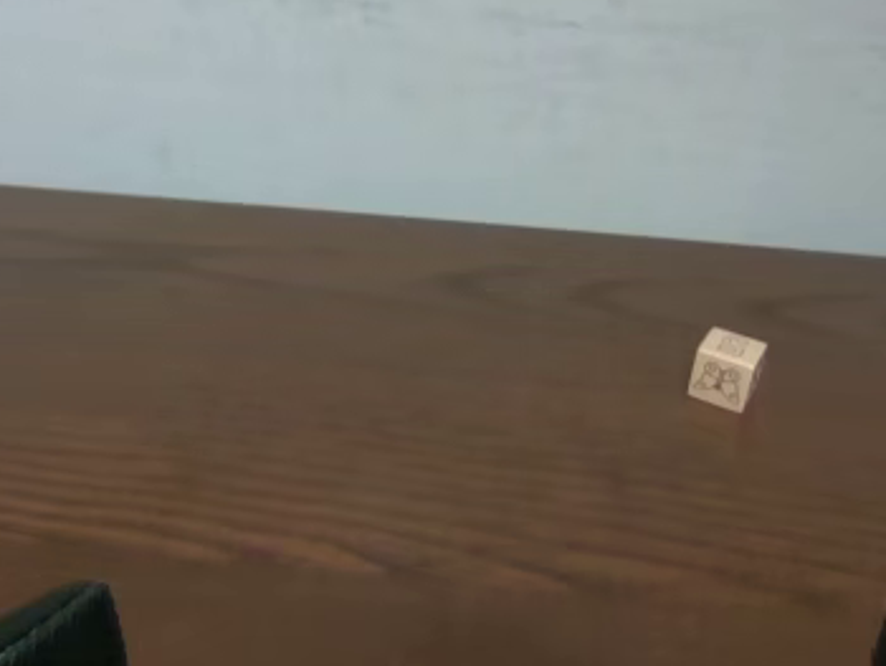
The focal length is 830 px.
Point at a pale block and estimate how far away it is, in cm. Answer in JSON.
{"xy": [725, 373], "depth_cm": 42.4}
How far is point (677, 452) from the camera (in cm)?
40.0
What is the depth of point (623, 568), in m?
0.333
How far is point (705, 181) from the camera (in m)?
0.628
